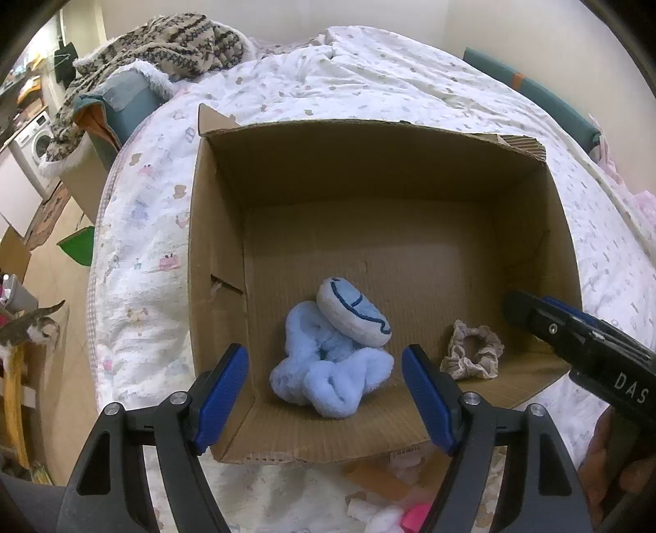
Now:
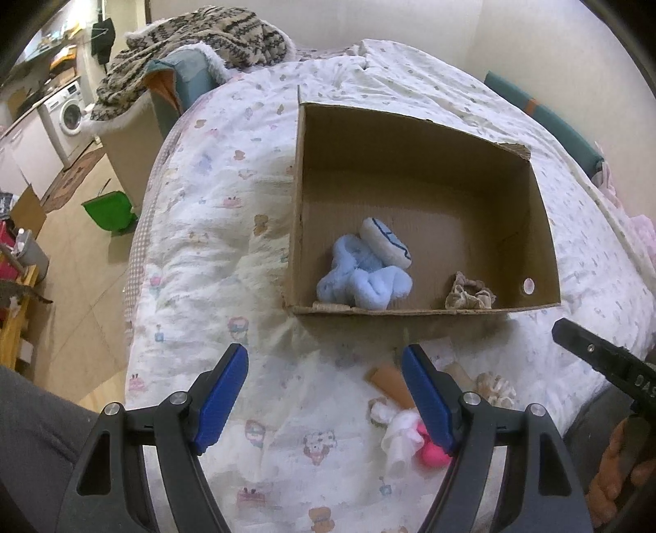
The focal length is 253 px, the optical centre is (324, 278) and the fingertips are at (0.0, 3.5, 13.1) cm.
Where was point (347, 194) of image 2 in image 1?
[300, 237]
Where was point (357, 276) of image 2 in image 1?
[315, 376]
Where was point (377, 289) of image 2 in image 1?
[341, 393]
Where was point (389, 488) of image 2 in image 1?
out of view
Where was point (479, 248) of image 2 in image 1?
[482, 279]
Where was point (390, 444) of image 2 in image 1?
out of view
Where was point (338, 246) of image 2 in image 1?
[291, 323]
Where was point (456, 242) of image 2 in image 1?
[453, 277]
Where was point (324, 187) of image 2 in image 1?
[271, 231]
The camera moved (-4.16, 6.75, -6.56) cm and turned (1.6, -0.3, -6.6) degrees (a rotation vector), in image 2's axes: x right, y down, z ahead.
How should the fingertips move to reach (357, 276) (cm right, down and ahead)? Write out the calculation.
Match in image 1: (315, 376)
Lens distortion: small
Corrected for the turn = (315, 376) rotated by (-1.6, 0.3, 6.6) degrees = (304, 383)
Disparity in y = 383 - 276 = 107 px
Pixels from centre = 383 - 278 = 105 px
Depth = (focal length · move down - pixels from centre · move ahead) / disparity = (253 · 6.75 - 105 · (-6.56)) / 107 = (1707.75 - (-688.8)) / 107 = 2396.55 / 107 = 22.4 cm
Right of the camera = (x - centre x) · depth / focal length = (357 - 324) · 22.4 / 253 = 2.9 cm
Down from the camera = (y - centre y) · depth / focal length = (276 - 278) · 22.4 / 253 = -0.2 cm
Offset = (right, down, depth) - fingertips = (2.9, -0.2, 22.4) - (0.0, 3.5, 13.1) = (2.9, -3.7, 9.3) cm
Between the fingers? no
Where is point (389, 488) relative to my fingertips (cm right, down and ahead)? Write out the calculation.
Match in image 1: out of view, so can't triangulate
Depth by eye ≈ 15.0 cm
Right of the camera ≈ 5.4 cm
Down from the camera ≈ 17.3 cm
Offset = (right, down, depth) - fingertips = (5.4, 17.3, 15.0) - (0.0, 3.5, 13.1) = (5.4, 13.8, 1.9) cm
Between the fingers? no
